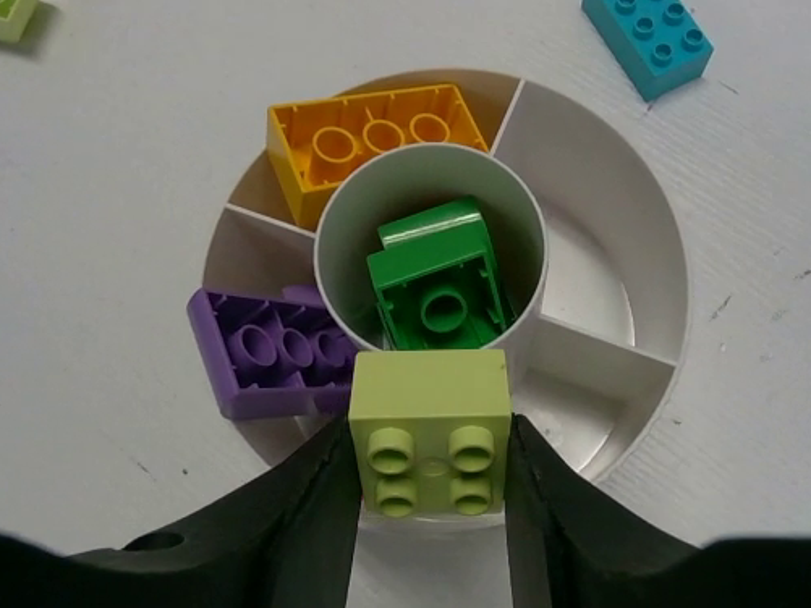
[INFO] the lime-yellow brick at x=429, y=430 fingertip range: 0.017 m
